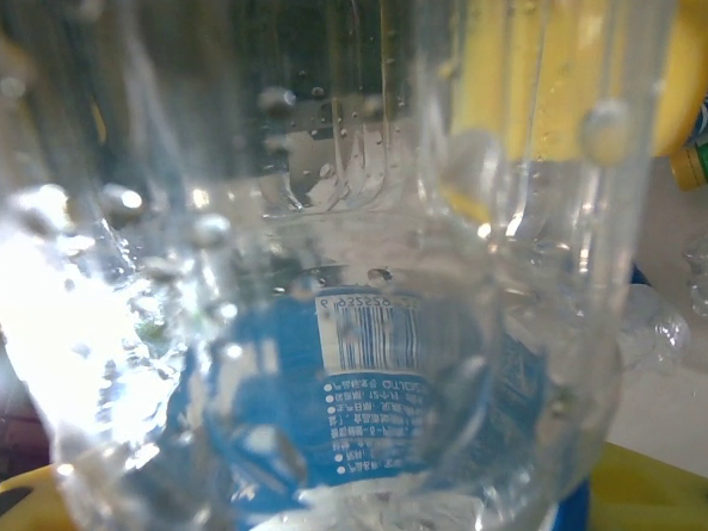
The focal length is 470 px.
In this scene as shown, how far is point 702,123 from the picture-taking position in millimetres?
339

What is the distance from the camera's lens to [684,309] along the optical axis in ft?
1.043

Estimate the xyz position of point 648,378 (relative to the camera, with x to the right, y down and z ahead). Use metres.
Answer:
(0.203, 0.078, 0.315)

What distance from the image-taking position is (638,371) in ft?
0.996

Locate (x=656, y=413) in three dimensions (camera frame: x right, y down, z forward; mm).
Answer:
(200, 98, 303)

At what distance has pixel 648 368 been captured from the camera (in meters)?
0.303

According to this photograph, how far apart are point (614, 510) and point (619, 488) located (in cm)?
1.1

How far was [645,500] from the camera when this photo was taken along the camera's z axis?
6.2 cm

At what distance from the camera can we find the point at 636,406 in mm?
313

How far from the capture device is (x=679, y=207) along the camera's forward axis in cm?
34.8

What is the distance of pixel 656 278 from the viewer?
33.9 centimetres

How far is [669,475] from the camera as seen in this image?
0.217 feet

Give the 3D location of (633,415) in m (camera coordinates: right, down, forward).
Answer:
(0.190, 0.102, 0.312)
